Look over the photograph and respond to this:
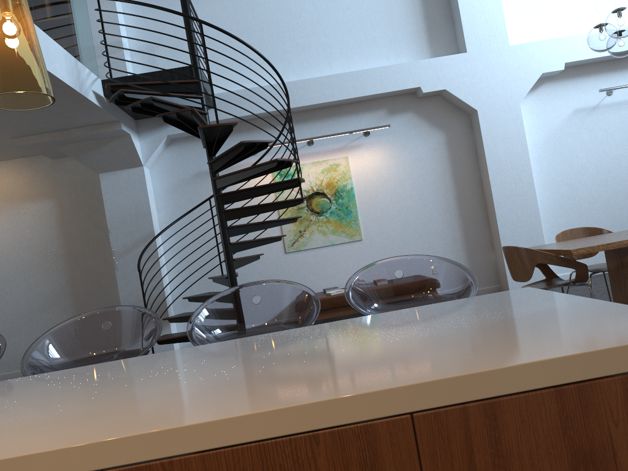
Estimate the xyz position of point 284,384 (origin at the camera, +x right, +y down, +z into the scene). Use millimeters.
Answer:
(-60, 309, 1126)

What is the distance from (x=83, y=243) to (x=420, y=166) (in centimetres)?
484

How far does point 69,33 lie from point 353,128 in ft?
12.4

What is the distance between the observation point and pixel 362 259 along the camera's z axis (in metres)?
7.67

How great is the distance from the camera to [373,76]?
7418 millimetres

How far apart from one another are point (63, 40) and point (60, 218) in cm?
300

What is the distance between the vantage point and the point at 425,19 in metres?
7.76

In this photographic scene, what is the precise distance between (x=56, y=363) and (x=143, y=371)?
0.85 metres

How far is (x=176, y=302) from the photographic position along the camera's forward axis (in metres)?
7.58

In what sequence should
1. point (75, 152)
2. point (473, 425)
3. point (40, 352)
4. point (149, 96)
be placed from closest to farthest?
point (473, 425) < point (40, 352) < point (149, 96) < point (75, 152)

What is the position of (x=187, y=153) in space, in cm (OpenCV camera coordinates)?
(-177, -115, 762)

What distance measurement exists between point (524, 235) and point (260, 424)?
23.4 feet

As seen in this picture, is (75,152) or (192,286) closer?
(75,152)

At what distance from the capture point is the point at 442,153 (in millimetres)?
7732

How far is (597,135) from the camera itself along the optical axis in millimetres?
7804

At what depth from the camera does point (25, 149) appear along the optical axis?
7.16 m

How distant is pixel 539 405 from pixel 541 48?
300 inches

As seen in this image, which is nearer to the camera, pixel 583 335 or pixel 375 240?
pixel 583 335

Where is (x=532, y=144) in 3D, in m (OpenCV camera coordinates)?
(3.12, -1.30, 7.77)

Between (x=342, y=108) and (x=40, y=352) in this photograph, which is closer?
(x=40, y=352)

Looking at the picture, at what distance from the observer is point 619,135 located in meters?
7.81

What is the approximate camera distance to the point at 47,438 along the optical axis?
103cm

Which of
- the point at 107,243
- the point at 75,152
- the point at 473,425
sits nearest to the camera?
the point at 473,425
